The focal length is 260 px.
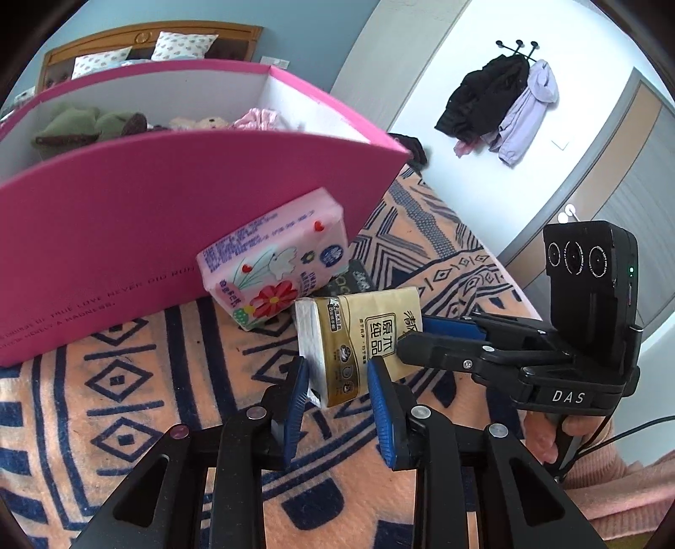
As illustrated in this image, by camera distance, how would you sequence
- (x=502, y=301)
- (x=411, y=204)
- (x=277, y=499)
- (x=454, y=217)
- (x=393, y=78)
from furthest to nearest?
(x=393, y=78) > (x=454, y=217) > (x=411, y=204) > (x=502, y=301) > (x=277, y=499)

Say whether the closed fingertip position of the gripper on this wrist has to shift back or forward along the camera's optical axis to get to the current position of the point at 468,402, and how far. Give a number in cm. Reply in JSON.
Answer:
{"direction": "forward", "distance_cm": 5.4}

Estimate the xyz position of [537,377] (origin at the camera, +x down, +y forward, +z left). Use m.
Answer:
(0.038, 0.093, -0.094)

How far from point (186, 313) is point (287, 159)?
10.5 cm

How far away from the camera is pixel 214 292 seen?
0.11 metres

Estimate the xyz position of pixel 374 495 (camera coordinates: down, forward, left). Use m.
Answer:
(0.113, 0.116, -0.021)

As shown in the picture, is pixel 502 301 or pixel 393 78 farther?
pixel 393 78

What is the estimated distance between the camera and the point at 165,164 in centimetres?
6.7

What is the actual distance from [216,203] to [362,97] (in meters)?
2.21

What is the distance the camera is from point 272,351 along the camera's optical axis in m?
0.15

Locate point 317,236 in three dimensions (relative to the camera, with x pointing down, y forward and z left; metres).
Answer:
(-0.029, 0.119, 0.010)

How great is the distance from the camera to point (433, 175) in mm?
1446

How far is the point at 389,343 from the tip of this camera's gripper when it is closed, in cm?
3.0

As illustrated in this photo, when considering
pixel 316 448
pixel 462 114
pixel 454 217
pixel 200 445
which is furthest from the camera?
pixel 462 114

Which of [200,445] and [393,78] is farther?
[393,78]

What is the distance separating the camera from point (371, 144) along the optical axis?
0.12 meters

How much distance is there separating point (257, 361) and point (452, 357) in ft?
0.35

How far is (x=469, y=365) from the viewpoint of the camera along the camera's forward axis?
0.12m

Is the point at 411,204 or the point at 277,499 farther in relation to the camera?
the point at 411,204

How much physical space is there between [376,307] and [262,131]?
0.325 feet

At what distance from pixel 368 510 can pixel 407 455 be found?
0.09m

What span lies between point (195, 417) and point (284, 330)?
7.7 centimetres

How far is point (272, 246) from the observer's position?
0.365 ft

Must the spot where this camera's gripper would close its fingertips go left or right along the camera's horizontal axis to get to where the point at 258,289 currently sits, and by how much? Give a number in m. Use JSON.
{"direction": "left", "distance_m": 0.039}

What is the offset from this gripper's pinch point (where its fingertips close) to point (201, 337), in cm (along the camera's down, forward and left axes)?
(-1.2, 0.3, 7.9)

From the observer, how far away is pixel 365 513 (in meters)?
0.11

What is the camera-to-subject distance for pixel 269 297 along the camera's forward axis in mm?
132
